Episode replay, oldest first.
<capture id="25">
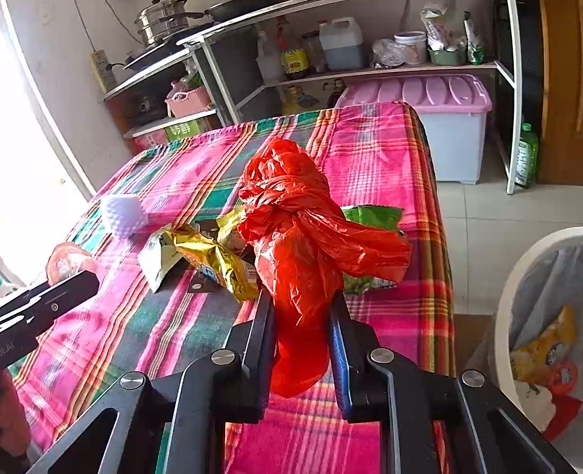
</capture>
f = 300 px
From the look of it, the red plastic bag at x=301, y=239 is 11.6 cm from the camera.
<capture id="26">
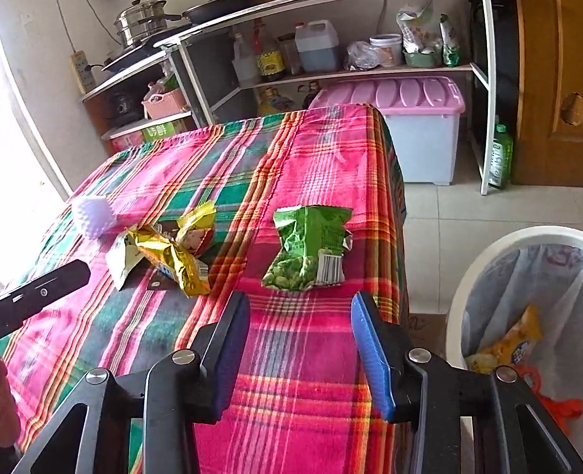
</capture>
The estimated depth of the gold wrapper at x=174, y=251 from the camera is 22.1 cm.
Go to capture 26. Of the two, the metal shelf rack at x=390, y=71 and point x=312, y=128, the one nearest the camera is point x=312, y=128.
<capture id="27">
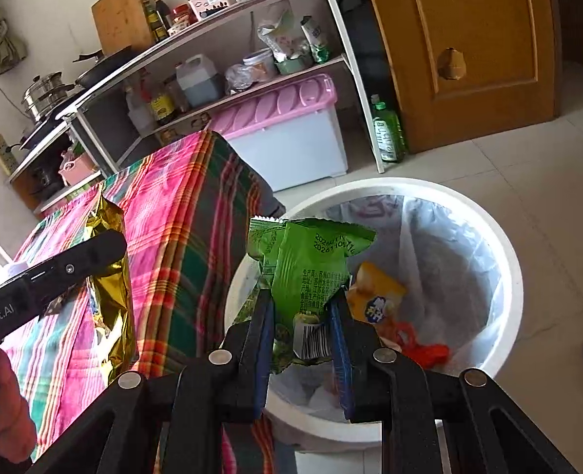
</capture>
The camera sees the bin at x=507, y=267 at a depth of 17.9 cm.
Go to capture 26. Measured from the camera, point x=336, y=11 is 96.4 cm away.
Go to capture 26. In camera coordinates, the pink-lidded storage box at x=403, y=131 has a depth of 87.5 cm.
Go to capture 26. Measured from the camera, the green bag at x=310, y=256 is 19.9 cm away.
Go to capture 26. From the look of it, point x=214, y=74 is 105.5 cm from the camera.
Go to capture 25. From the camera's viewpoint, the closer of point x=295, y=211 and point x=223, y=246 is point x=295, y=211.
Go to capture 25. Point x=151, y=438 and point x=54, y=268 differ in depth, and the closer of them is point x=151, y=438.
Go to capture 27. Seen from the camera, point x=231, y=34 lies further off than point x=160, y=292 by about 83.3 cm.
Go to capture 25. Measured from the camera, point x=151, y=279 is 27.3 cm away.
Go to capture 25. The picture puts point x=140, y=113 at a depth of 130.1 cm.
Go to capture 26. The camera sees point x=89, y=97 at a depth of 110.7 cm.
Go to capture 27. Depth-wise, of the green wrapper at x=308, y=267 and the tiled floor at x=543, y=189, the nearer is the green wrapper.
